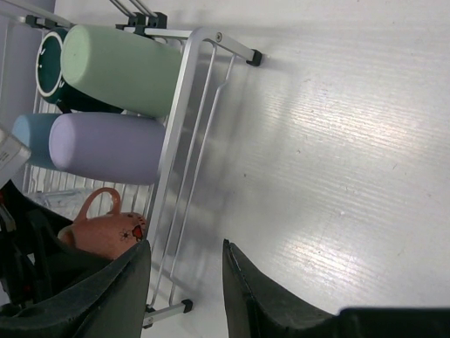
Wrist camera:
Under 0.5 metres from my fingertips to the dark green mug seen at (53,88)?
Yep
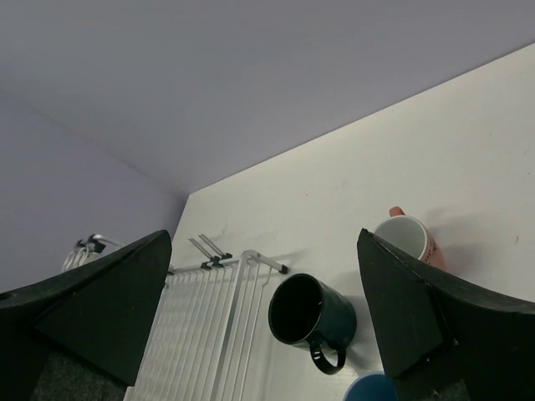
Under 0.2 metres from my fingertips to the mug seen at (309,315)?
Nope
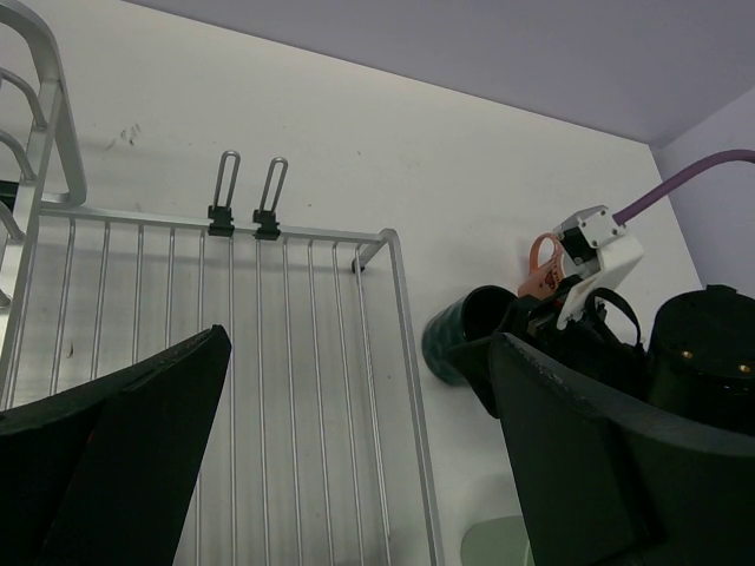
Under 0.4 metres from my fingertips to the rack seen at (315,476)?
Yep
